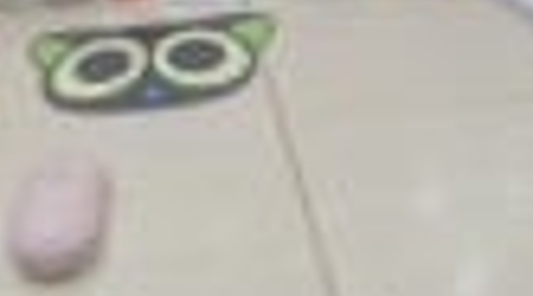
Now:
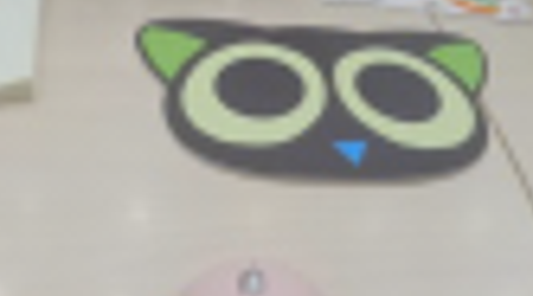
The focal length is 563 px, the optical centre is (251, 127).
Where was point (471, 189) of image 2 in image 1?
[232, 105]
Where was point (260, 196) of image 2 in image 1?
[91, 124]
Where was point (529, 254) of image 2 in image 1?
[262, 137]
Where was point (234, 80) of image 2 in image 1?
[86, 64]
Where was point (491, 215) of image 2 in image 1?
[240, 119]
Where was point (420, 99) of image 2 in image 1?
[211, 57]
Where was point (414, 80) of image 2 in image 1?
[210, 46]
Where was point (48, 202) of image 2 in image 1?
out of view
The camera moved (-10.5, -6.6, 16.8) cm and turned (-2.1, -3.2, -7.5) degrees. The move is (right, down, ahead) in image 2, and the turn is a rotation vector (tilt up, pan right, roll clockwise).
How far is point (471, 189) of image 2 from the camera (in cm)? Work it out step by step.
Match in image 1: (232, 105)
Lens distortion: too large to triangulate
Depth by eye ≈ 28.3 cm
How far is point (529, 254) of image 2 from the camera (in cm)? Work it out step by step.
Match in image 1: (262, 137)
Lens distortion: too large to triangulate
Depth by eye ≈ 24.6 cm
